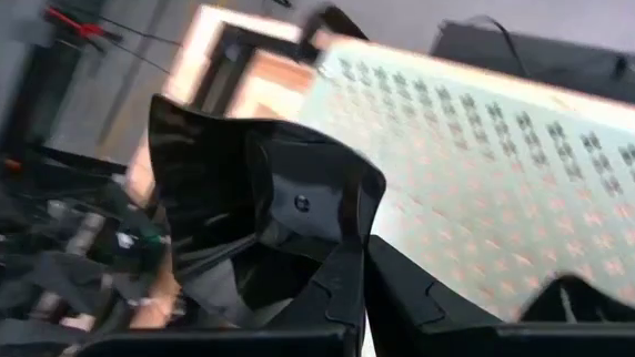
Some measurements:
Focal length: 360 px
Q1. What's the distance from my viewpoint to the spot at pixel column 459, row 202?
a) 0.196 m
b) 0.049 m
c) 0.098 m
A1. a

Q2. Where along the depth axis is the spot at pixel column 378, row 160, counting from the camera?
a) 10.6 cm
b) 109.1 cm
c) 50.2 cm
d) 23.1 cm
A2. d

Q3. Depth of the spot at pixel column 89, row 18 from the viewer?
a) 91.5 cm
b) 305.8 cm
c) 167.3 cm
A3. b

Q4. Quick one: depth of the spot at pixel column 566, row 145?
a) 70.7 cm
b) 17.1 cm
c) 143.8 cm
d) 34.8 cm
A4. b

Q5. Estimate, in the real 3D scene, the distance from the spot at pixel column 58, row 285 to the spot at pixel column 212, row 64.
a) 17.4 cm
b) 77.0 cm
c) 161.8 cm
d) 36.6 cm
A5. d

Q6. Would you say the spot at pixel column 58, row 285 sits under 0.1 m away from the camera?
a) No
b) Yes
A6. a

